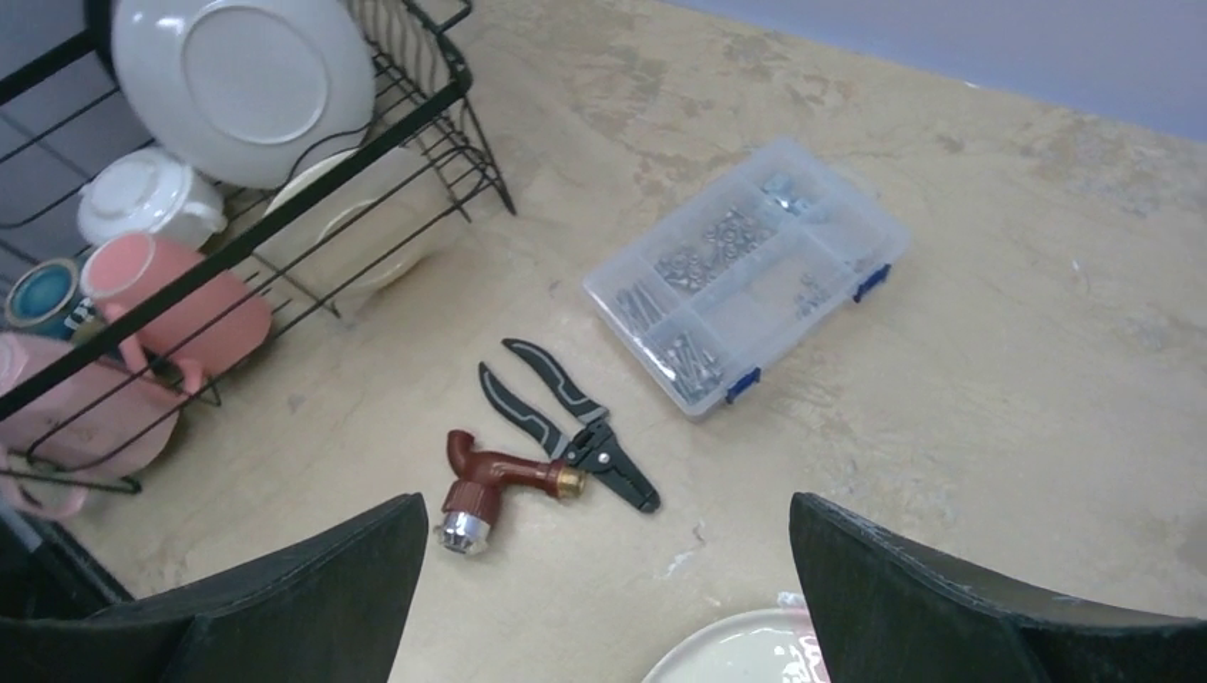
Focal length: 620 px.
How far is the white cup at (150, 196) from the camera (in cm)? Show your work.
Real size ≈ 11.7 cm
Endpoints: (82, 195), (221, 199)
Size in pixels = √((221 - 82)² + (199 - 195)²) = 139 px
Depth = focal length × real size / size in pixels = 620 × 11.7 / 139 = 52.2 cm
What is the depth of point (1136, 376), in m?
0.403
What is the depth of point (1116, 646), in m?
0.052
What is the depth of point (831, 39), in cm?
56.9
